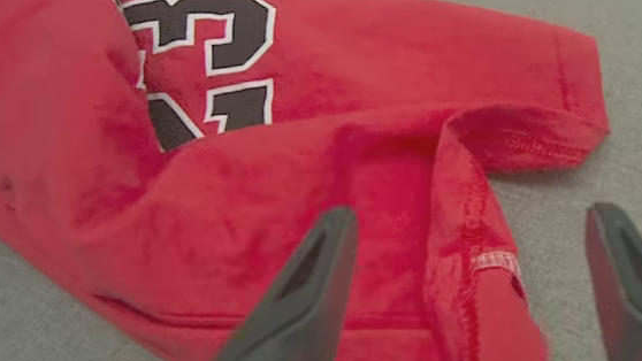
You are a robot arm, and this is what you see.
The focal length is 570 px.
### Is the surface at [527, 339] nearer to the camera than the surface at [48, 342], or the other way round? Format: JSON
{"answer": "surface at [527, 339]"}

### What depth would a depth sensor at the camera report for the surface at [246, 23], in mm? Format: JSON
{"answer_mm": 247}

### what is distance of the surface at [583, 41] to the camera
In mm, please. Format: JSON
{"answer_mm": 217}

### Depth reading at the surface at [128, 46], in mm? Format: JSON
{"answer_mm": 218}

### Quick sanity check: the surface at [528, 162] more than 84 mm out from the camera? Format: JSON
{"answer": true}

